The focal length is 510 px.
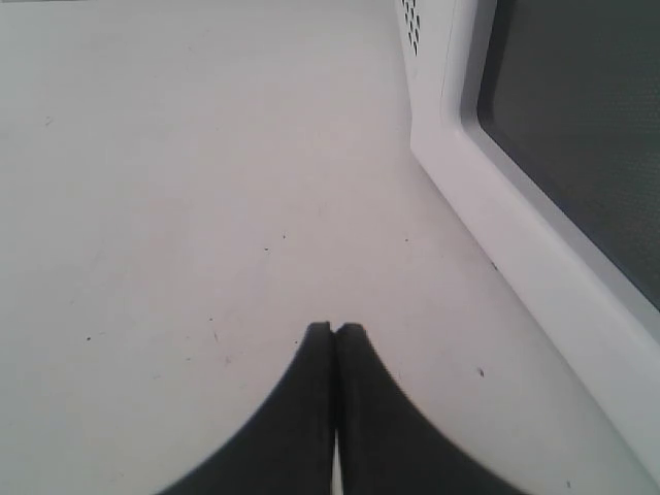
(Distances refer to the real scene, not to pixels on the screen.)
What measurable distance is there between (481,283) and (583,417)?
0.299 feet

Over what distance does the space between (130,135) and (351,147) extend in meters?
0.19

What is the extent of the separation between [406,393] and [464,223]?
0.13 meters

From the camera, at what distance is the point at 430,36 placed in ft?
1.10

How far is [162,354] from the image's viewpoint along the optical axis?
275mm

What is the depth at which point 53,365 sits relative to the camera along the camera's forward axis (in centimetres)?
27.1

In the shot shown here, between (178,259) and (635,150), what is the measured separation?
25.8 cm

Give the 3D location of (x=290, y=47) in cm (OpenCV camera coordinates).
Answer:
(-4.3, -19.8, 57.1)

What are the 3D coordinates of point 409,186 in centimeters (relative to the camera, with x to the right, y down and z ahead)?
(6.2, -2.9, 38.3)

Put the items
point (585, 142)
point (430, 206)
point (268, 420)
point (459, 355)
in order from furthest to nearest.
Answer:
point (430, 206), point (459, 355), point (585, 142), point (268, 420)

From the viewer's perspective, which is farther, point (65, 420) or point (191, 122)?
point (191, 122)

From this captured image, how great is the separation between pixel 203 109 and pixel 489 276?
0.30 m

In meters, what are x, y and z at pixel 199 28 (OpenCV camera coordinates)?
(-0.155, -0.237, 0.616)

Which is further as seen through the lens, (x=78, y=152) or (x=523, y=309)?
(x=78, y=152)

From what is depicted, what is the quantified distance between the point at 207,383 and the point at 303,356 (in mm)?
183

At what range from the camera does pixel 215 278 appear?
31.6 cm

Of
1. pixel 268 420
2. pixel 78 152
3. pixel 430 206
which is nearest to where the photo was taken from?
pixel 268 420

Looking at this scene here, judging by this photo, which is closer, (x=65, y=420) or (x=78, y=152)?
(x=65, y=420)

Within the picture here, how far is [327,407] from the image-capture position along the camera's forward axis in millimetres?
83

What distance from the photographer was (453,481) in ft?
0.20

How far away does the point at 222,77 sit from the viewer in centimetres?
51.7

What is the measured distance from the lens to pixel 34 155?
0.42m

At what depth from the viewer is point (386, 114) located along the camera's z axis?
46.0cm
